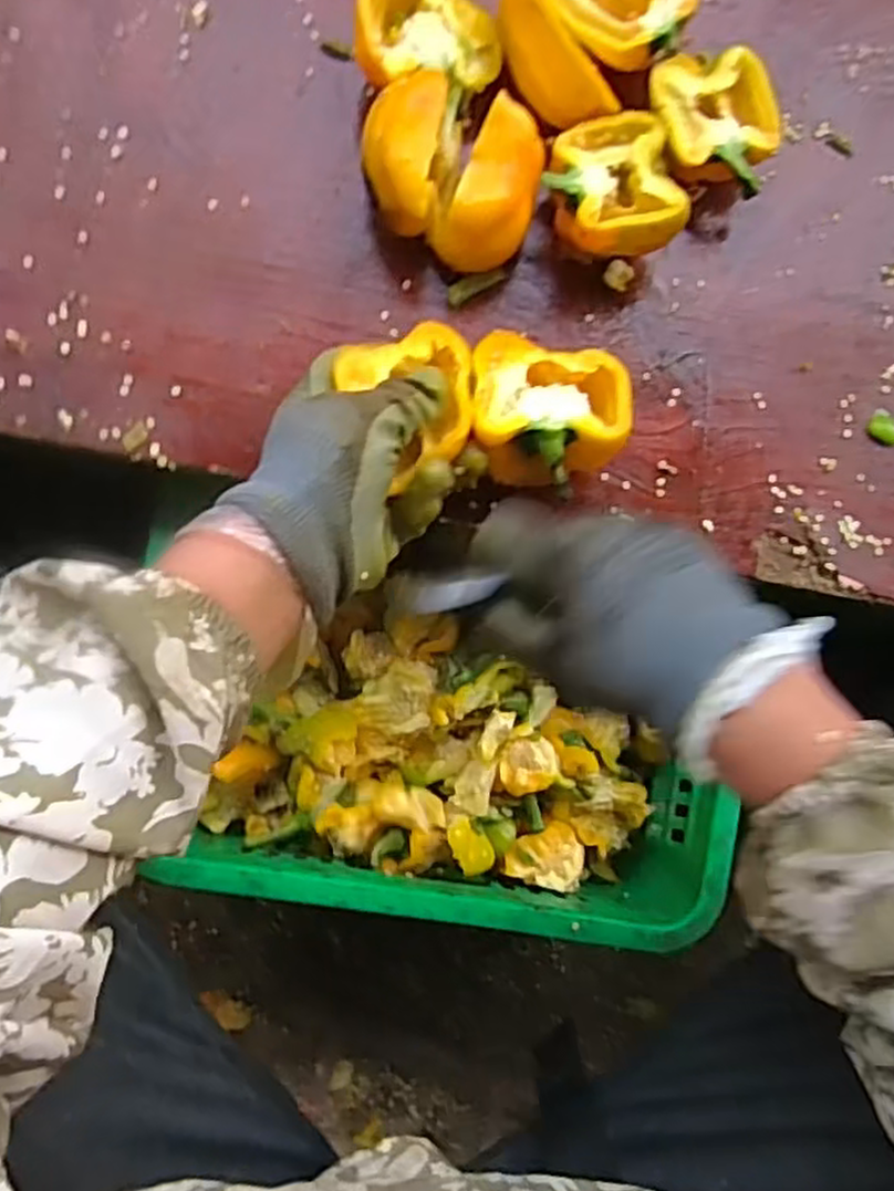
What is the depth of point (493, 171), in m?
0.39
